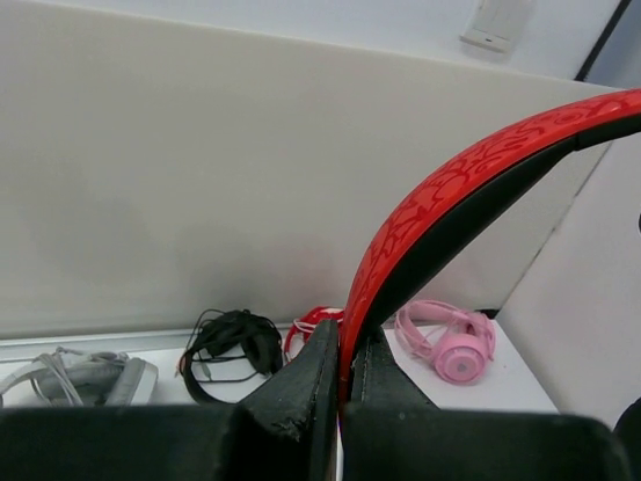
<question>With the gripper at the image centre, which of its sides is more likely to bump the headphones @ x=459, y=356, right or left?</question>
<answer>Right</answer>
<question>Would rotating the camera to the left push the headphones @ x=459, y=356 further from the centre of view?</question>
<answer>Yes</answer>
